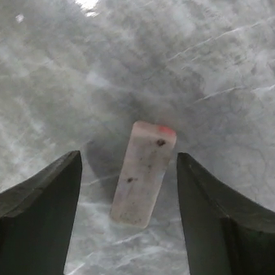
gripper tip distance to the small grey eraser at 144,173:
1.0 centimetres
